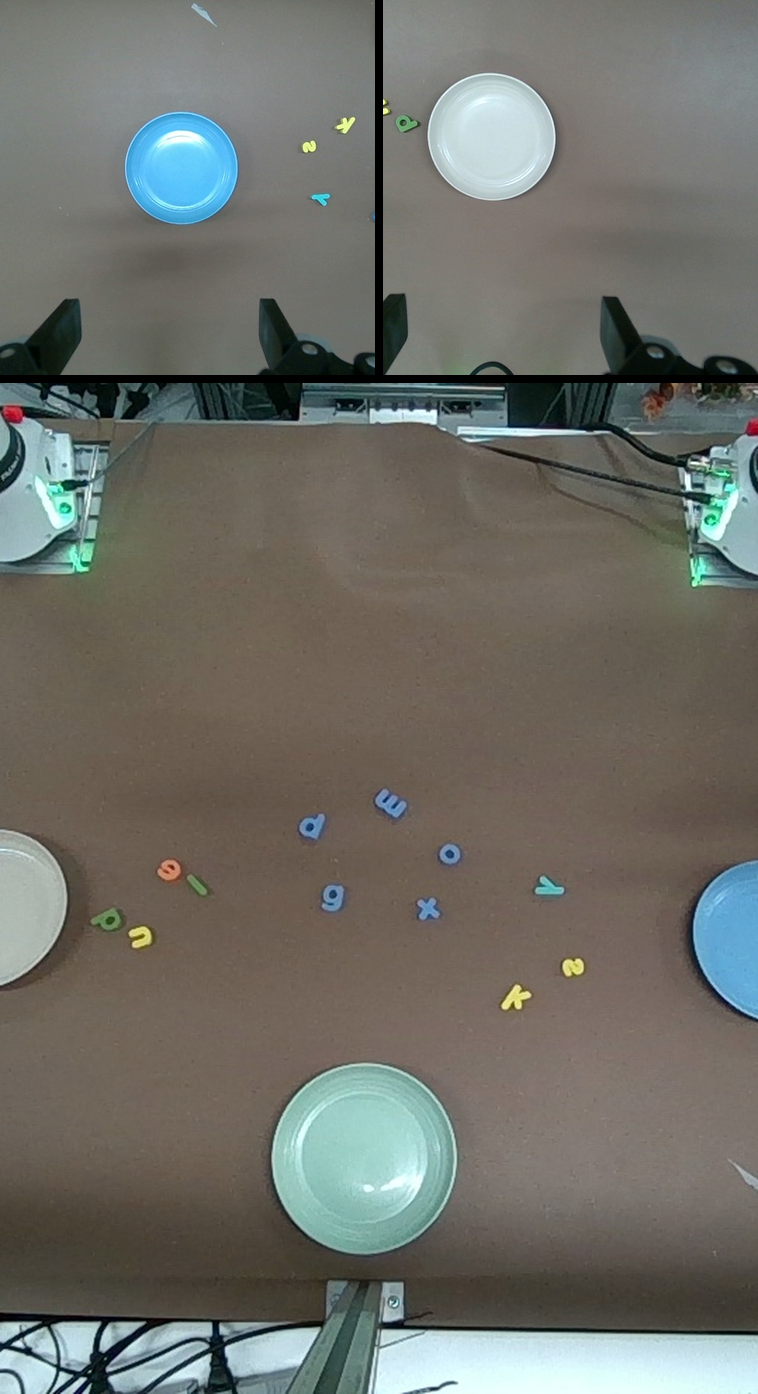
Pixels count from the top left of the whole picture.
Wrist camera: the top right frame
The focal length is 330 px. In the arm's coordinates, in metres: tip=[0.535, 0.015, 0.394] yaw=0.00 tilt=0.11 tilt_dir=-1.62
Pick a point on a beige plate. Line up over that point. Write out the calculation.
Beige plate: pixel (491, 136)
Spot straight below the gripper: (520, 166)
Offset right in the image ≈ -0.045 m
Offset up in the image ≈ 0.050 m
Image right, in the arm's axes = (cos(yaw), sin(yaw)) = (cos(0.00), sin(0.00)) = (1.000, 0.000)
Image up, in the arm's axes = (-sin(yaw), cos(yaw)) = (0.000, 1.000)
Move = offset right * image right + offset up * image up = -0.045 * (1.000, 0.000) + 0.050 * (0.000, 1.000) = (-0.045, 0.050) m
New position = tip + move = (0.535, 0.015) + (-0.045, 0.050) = (0.490, 0.065) m
Distance to move = sqrt((-0.045)^2 + 0.050^2) = 0.067 m
Lined up before the move (within 0.02 m)? 0.067 >= 0.02, so no
